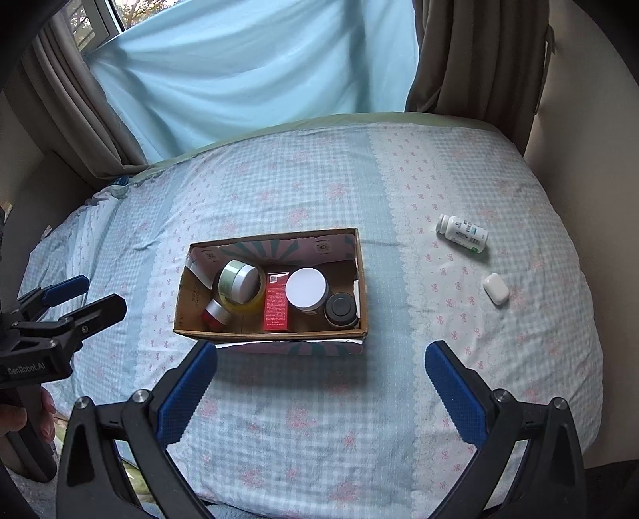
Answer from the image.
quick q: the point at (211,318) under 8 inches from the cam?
nope

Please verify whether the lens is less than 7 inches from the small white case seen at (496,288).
nope

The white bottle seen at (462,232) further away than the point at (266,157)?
nope

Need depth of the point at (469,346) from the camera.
~13.8 inches

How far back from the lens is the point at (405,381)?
~13.8 inches

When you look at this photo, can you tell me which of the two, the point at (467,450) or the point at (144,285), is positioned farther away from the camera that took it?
the point at (144,285)

